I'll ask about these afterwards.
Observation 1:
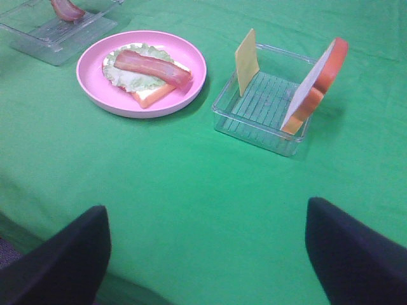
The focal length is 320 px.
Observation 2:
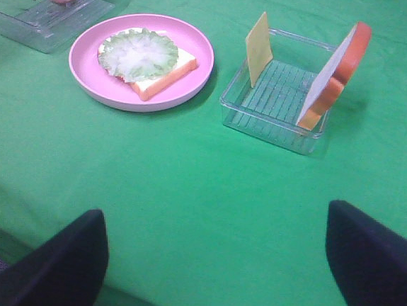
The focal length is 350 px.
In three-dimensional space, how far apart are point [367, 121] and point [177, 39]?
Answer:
Approximately 31.5 centimeters.
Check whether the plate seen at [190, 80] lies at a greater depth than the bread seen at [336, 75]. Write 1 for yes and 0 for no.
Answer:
1
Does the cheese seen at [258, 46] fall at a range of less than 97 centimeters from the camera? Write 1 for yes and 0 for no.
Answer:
1
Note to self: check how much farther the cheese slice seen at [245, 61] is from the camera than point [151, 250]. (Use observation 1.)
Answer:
Approximately 16.5 centimeters.
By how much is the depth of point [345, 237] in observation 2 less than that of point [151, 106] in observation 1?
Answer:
38.6 centimeters.
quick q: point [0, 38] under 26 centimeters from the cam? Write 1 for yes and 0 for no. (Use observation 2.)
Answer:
0
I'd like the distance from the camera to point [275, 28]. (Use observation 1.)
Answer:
Approximately 67.7 centimeters.
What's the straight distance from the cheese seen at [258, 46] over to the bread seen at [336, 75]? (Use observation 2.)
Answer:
Approximately 15.4 centimeters.
